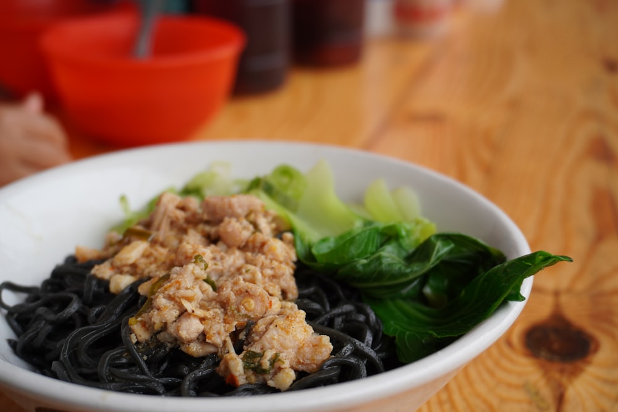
> Measure the cooked ground meat at pixel (217, 285) to the surface at (325, 322), straight line.
It comes to 1.7 inches.
> Checking: how far is the orange plastic bowl at pixel (147, 81) from my camera right now?
19.2 inches or so.
> For this image, determine the depth of the cooked ground meat.
Its depth is about 13.0 inches.
> I want to know how far the surface at (10, 128) is from the camera.
The camera is 18.8 inches from the surface at (10, 128).
